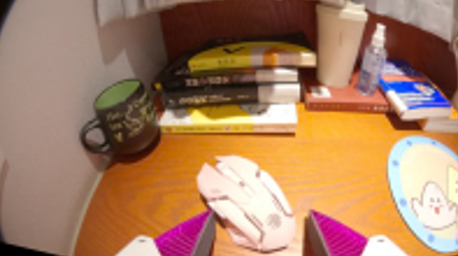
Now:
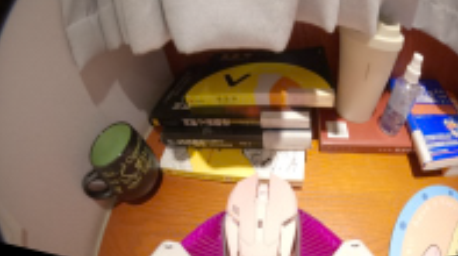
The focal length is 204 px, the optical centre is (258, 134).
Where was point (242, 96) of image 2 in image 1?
[240, 58]
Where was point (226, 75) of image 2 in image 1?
[224, 48]
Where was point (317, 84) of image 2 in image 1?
[301, 49]
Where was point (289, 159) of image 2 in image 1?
[282, 109]
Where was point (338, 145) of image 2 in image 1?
[323, 103]
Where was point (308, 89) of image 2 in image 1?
[294, 52]
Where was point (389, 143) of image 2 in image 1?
[367, 101]
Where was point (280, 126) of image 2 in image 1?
[273, 80]
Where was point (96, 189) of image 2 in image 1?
[93, 144]
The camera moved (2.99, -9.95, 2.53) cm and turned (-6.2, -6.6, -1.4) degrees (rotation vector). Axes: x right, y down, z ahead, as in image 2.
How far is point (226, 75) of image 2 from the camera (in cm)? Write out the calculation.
In image 1: (224, 48)
Lens distortion: too large to triangulate
Estimated depth: about 30.1 cm
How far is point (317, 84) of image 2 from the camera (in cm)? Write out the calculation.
In image 1: (301, 49)
Lens distortion: too large to triangulate
Estimated depth: about 25.2 cm
